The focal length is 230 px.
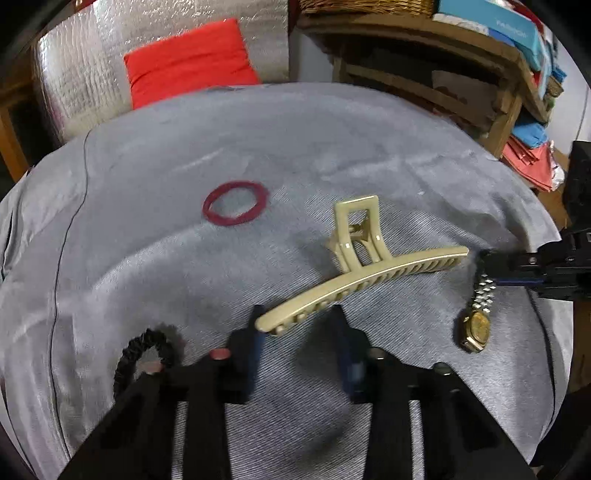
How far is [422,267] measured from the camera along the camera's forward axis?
0.12m

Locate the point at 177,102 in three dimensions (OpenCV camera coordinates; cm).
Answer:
(-28.3, -36.4, 40.4)

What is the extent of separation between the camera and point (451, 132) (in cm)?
31.8

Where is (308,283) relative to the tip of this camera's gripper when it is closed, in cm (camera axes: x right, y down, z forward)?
(0.8, -1.7, 0.7)

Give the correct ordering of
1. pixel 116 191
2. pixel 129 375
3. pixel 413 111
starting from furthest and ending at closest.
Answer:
1. pixel 413 111
2. pixel 116 191
3. pixel 129 375

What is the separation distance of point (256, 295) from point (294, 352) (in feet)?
0.14

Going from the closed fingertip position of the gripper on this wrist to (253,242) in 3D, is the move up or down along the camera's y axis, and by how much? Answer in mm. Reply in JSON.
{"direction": "up", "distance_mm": 43}

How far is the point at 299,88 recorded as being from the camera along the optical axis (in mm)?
427

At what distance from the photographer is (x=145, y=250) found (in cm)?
15.7

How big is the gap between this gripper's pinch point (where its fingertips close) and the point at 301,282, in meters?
0.02

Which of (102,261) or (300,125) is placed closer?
(102,261)

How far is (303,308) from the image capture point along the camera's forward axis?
0.10 m

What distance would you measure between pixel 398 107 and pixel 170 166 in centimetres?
43.6

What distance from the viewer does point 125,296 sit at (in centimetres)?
13.7

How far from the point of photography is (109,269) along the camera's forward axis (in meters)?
0.15

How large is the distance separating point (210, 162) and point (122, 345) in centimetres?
20.3

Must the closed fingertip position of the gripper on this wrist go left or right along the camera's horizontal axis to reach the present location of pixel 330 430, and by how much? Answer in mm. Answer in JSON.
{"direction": "right", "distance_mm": 18}

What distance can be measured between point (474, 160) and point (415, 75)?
23.61 inches

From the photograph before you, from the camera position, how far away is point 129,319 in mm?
127

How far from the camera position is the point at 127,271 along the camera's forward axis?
14.8cm

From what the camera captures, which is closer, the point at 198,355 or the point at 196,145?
the point at 198,355

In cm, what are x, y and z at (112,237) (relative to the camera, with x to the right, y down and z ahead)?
(-18.2, -1.6, 17.4)

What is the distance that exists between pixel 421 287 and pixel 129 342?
195mm

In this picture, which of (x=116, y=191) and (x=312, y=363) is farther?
(x=116, y=191)

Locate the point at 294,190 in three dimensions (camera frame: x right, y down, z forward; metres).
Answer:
(-0.001, -0.052, 0.184)

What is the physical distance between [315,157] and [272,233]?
0.11 metres

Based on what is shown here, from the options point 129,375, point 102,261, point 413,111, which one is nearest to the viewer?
point 129,375
